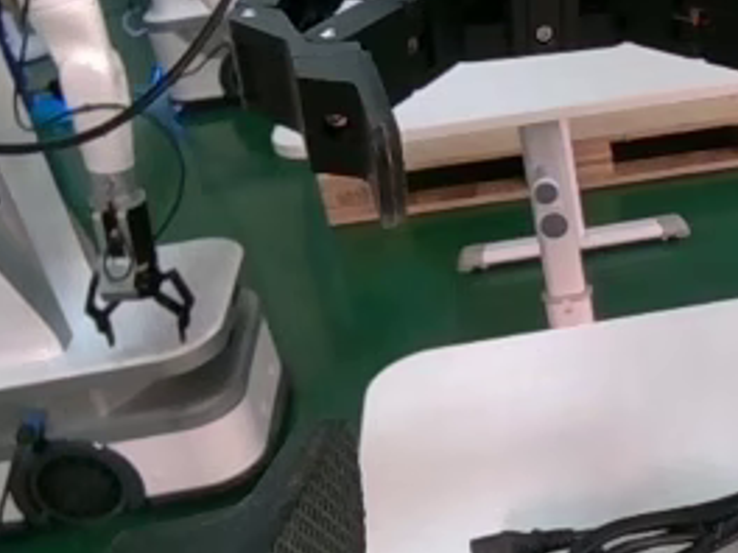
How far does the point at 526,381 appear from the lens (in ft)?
2.776

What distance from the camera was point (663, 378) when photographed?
0.820 metres

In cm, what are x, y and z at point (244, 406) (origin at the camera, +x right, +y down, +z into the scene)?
(-18.9, 21.4, 207.4)

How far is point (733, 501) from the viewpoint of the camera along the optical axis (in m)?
0.655

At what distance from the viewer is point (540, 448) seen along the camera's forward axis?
0.777m

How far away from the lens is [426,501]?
29.46 inches

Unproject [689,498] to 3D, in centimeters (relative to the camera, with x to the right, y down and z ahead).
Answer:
(18.9, 13.2, 70.2)

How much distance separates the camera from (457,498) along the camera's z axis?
74.6 centimetres

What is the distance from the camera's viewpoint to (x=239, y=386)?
6.784 feet

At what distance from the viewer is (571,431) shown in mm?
787

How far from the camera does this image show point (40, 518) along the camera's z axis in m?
2.035
